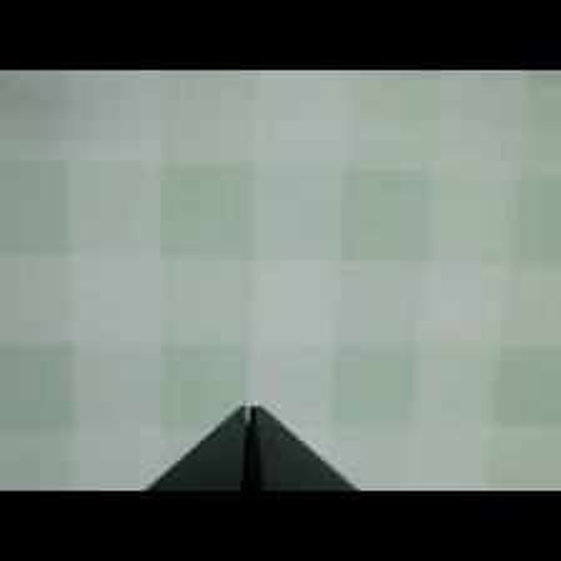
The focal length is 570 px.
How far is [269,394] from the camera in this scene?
11.15 inches

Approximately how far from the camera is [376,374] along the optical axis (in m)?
0.289

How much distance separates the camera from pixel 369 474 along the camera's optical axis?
0.978 feet

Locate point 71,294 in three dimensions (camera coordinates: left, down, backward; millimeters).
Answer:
(79, -8, -264)

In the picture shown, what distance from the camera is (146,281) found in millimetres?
267

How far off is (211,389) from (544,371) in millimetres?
174

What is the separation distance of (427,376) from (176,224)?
14.7 cm

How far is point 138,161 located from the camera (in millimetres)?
257

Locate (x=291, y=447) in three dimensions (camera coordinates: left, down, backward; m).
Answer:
(-0.013, 0.037, -0.157)

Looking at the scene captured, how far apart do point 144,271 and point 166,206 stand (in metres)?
0.032

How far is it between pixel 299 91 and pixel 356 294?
98 millimetres

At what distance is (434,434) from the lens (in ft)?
0.978

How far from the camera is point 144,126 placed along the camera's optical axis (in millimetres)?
254

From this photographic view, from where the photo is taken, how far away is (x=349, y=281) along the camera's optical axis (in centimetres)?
27.9

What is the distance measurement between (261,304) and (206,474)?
14.6 centimetres

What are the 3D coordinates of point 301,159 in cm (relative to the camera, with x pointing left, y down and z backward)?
(-2.7, -7.1, -26.5)

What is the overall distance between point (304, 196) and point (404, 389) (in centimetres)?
11.0

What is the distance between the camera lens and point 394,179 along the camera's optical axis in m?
0.272
